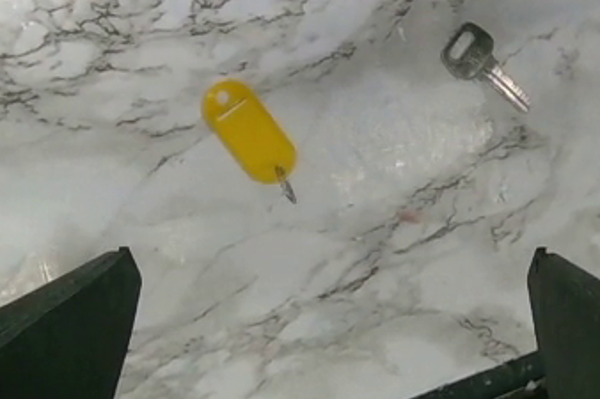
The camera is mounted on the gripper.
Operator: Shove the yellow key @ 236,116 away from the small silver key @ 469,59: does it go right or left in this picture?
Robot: Left.
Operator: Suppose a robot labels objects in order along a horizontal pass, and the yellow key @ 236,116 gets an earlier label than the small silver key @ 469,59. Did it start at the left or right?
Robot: Left.
